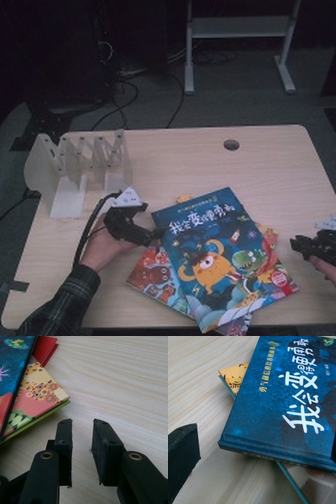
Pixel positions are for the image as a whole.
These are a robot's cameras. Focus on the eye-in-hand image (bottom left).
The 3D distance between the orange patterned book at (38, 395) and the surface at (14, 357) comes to 4.9cm.
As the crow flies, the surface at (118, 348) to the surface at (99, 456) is 16.8cm.
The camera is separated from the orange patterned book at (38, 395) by 13.0cm.
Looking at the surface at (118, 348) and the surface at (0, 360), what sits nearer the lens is the surface at (0, 360).
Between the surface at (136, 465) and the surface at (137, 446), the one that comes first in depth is the surface at (136, 465).
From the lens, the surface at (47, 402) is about 12.6cm away.
